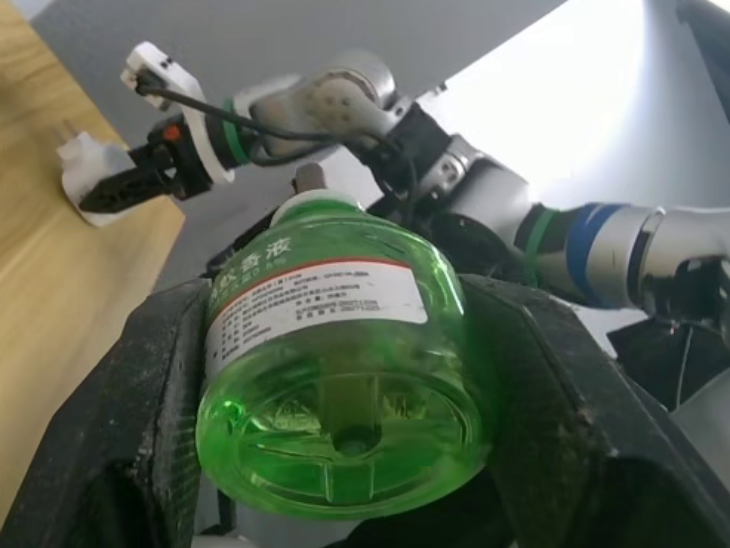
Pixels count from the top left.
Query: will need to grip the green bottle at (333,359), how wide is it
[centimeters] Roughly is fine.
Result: 3 centimeters
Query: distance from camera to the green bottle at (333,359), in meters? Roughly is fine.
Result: 0.07 meters
